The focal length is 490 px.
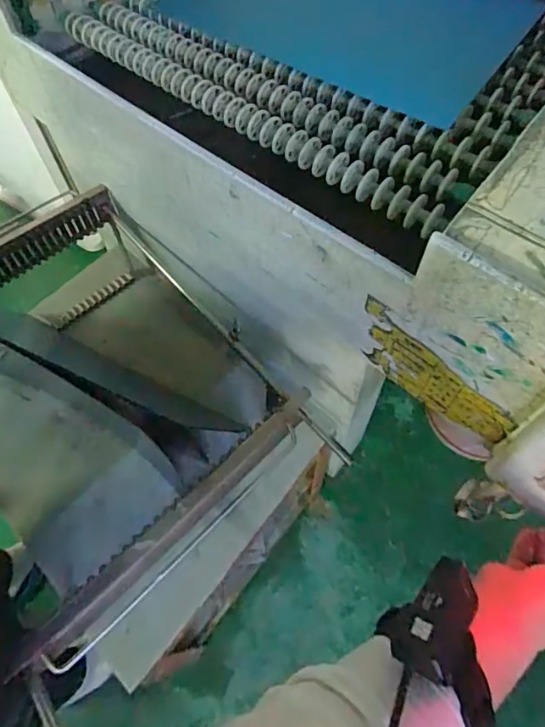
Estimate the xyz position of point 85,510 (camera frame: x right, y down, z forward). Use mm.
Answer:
(-297, 204, 871)

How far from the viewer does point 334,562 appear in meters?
1.374

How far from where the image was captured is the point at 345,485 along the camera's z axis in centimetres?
144.2

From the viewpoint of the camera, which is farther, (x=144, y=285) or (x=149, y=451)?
(x=144, y=285)

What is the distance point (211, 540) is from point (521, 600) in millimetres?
497

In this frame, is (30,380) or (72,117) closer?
(72,117)

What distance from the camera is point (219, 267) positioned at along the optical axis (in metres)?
0.749

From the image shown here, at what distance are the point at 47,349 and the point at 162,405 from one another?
0.269 metres

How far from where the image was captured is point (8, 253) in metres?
0.816

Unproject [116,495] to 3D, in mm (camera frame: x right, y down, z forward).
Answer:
(-252, 185, 880)

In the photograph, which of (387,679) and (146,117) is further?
(146,117)

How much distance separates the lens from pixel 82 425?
0.942m

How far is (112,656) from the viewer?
78.8 centimetres

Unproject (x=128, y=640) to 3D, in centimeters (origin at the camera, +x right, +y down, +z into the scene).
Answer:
(-19.6, 34.1, 79.7)

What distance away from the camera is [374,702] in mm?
360

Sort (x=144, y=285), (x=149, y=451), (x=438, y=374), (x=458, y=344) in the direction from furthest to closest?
(x=144, y=285), (x=149, y=451), (x=438, y=374), (x=458, y=344)

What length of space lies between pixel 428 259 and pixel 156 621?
0.655 meters

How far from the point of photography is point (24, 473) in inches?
35.58

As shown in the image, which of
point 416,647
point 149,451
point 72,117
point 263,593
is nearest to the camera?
point 416,647

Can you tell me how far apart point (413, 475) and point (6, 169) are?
63.76 inches

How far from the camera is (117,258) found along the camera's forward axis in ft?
3.461

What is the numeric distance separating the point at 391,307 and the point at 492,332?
0.341 feet

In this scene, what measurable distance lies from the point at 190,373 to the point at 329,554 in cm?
65.0
